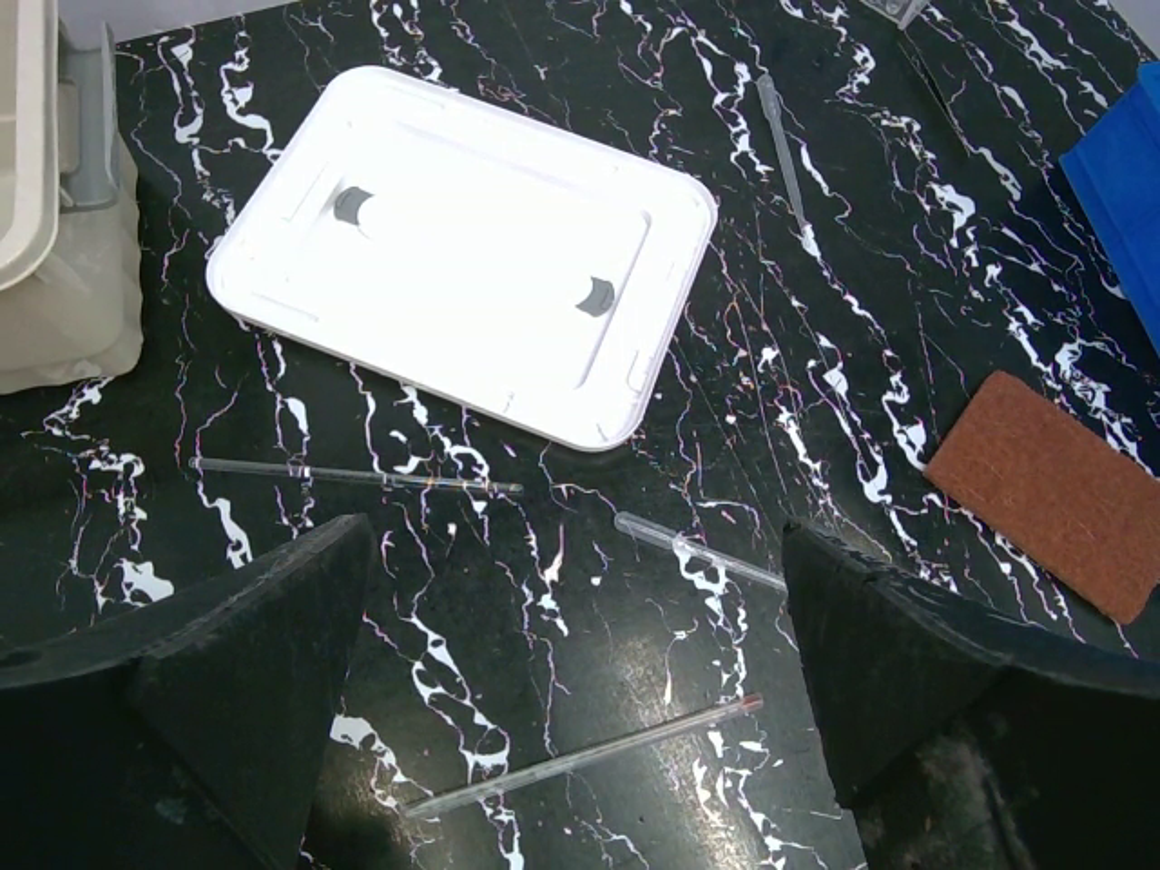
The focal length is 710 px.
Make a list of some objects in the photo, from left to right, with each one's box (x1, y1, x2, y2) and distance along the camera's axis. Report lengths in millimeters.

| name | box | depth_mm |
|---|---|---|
| beige plastic bin | [0, 0, 141, 393] | 355 |
| clear plastic pipette | [188, 457, 524, 495] | 424 |
| white plastic lid | [208, 67, 716, 451] | 477 |
| clear plastic pipette | [614, 513, 787, 593] | 422 |
| clear plastic pipette | [756, 74, 808, 236] | 551 |
| brown rectangular sponge | [926, 372, 1160, 624] | 444 |

